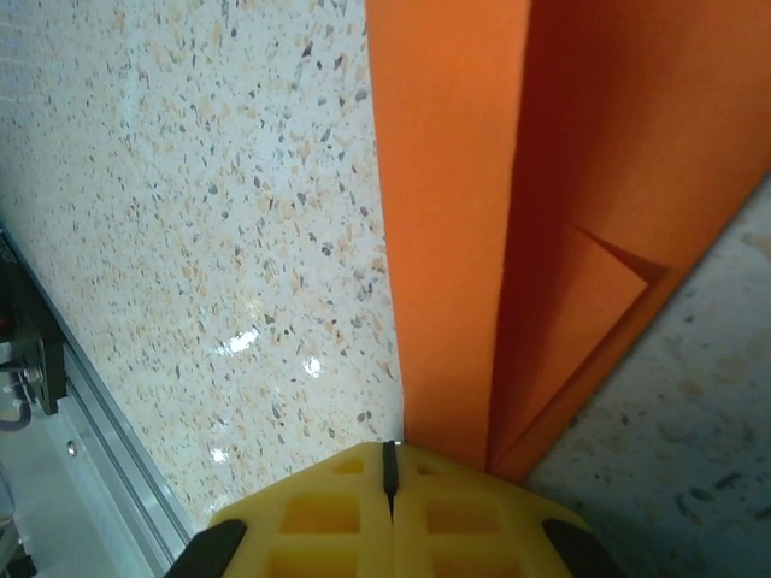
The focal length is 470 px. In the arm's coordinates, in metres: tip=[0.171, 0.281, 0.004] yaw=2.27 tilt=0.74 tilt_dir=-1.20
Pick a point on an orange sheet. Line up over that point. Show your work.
Orange sheet: pixel (563, 174)
Where the gripper would land: (401, 463)
Offset right in the image ≈ 0.030 m
Offset up in the image ≈ 0.056 m
Image right, in the arm's axes = (cos(yaw), sin(yaw)) = (cos(2.27), sin(2.27)) = (-0.644, 0.765)
Image up, in the arm's axes = (-sin(yaw), cos(yaw)) = (-0.765, -0.644)
Move = offset right × image right + offset up × image up = 0.030 × (-0.644, 0.765) + 0.056 × (-0.765, -0.644) = (-0.062, -0.013) m
New position = tip + move = (0.171, 0.281) + (-0.062, -0.013) = (0.109, 0.268) m
Length of the move = √((-0.062)² + (-0.013)²) = 0.063 m
Already lined up (within 0.02 m)? 0.063 ≥ 0.02, so no
